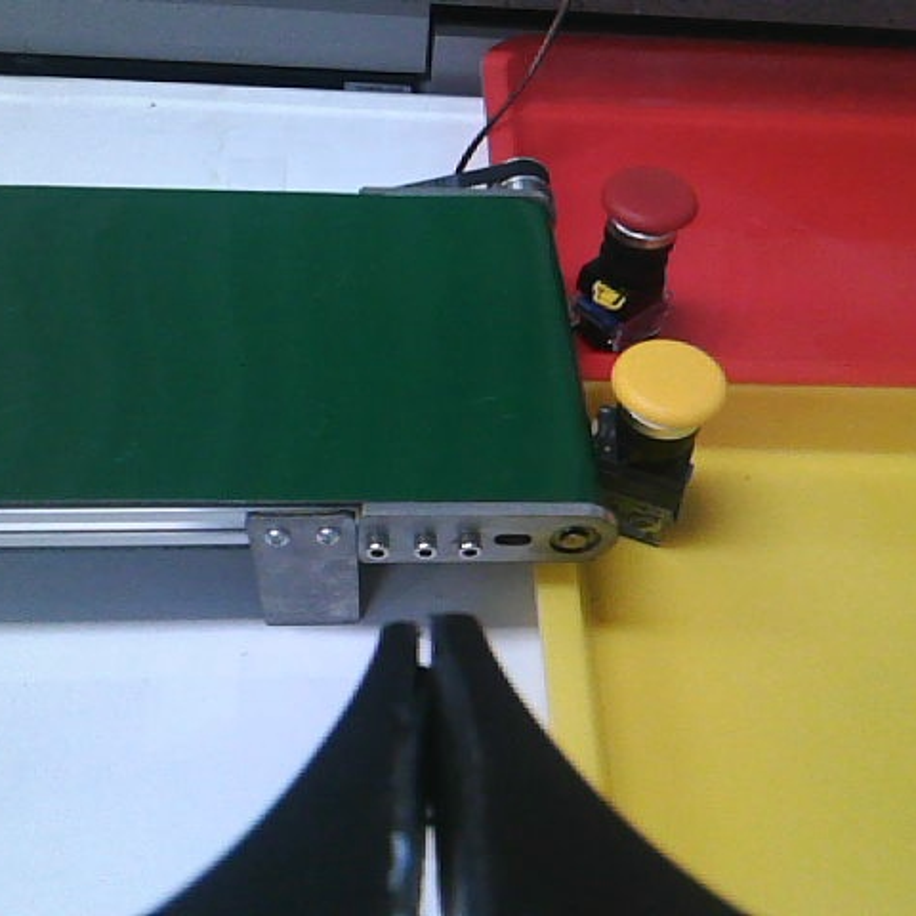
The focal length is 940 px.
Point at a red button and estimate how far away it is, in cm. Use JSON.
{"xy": [649, 201], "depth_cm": 37.0}
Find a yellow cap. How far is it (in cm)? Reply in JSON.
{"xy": [670, 386], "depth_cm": 31.0}
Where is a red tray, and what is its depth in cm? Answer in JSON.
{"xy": [861, 249], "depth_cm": 48.3}
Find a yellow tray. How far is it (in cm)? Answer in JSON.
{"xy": [798, 687], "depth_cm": 32.8}
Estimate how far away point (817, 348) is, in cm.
43.4
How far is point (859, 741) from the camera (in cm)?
31.7
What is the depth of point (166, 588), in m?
0.34
